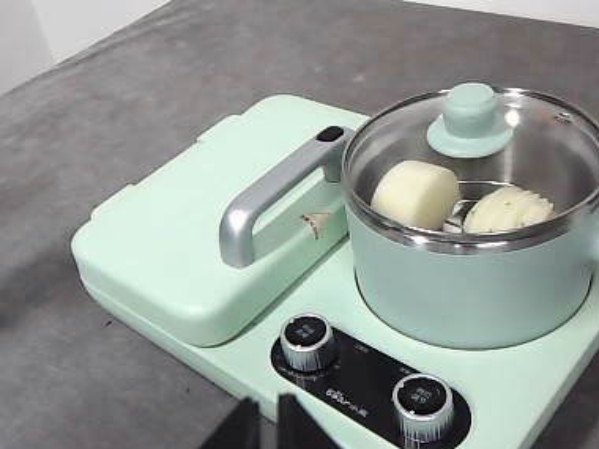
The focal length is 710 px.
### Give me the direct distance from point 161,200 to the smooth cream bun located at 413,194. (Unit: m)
0.204 metres.

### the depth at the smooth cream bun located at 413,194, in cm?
45.8 centimetres.

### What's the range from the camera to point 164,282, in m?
0.480 metres.

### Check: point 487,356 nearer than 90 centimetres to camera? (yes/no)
Yes.

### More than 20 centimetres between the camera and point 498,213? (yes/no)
Yes.

